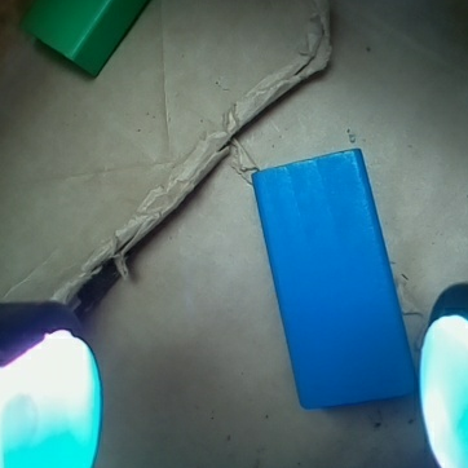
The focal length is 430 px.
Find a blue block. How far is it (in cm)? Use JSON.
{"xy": [317, 211], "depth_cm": 10.6}
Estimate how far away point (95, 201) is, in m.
0.13
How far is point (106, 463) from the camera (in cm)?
11.9
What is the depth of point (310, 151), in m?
0.12
